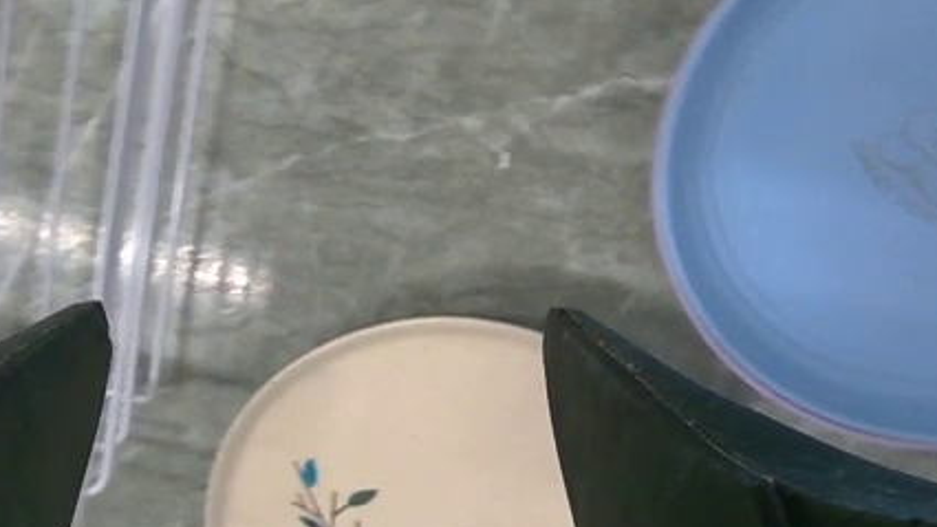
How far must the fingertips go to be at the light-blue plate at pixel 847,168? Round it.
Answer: 25 cm.
